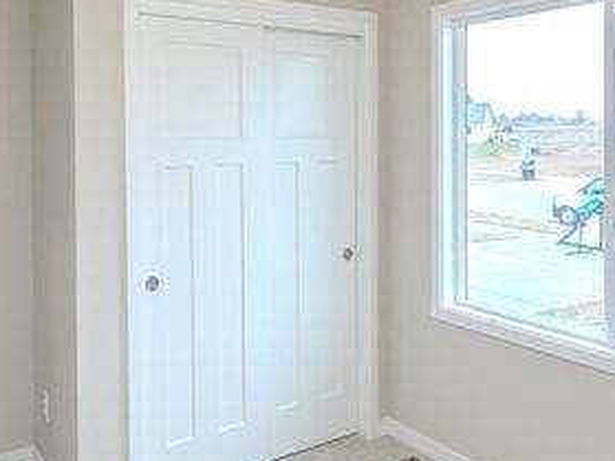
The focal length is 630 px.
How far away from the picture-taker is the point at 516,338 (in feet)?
9.17

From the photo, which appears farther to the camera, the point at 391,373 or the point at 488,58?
the point at 391,373

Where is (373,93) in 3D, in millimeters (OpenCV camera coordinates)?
(333, -706, 3179)

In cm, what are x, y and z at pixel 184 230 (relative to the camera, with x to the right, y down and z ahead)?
(-54, -1, 274)

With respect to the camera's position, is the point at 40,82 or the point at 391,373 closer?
the point at 40,82

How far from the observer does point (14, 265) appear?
2.99 meters

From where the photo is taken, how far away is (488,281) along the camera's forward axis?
10.0 feet

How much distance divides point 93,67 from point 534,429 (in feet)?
7.59

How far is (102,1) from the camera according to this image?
7.72 ft

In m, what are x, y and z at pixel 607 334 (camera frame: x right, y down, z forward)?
(1.14, 0.38, 2.54)

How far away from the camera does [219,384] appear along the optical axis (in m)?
2.94

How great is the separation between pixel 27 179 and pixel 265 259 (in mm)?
1205

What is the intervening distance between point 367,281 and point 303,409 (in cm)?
70

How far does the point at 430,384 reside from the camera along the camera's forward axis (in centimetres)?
324

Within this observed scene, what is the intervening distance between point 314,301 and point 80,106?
58.8 inches

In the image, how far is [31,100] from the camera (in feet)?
9.47

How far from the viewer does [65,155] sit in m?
2.48

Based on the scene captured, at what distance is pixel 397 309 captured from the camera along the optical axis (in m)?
3.39

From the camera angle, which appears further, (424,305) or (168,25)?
(424,305)

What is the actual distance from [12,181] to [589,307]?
8.53 ft

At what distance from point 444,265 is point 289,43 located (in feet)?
4.28
